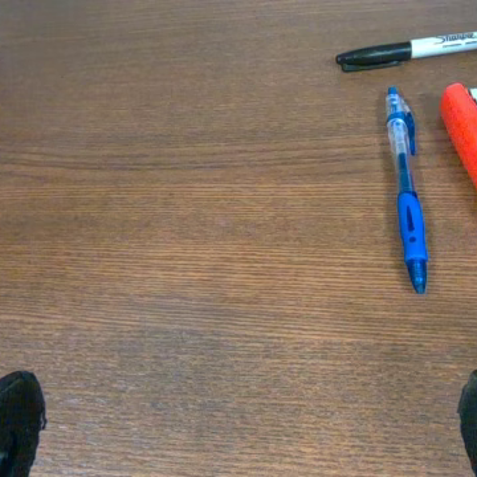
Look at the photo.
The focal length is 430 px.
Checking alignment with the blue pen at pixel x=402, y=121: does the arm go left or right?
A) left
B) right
B)
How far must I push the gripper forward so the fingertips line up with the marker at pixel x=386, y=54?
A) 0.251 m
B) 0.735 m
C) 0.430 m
A)
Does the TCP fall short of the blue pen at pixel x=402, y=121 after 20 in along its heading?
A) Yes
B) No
B)
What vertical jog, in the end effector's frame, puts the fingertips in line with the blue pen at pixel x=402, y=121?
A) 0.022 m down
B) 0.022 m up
B)
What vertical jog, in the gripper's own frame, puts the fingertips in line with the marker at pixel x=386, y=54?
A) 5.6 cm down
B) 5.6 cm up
B)
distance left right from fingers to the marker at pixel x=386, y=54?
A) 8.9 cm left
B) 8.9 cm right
B)
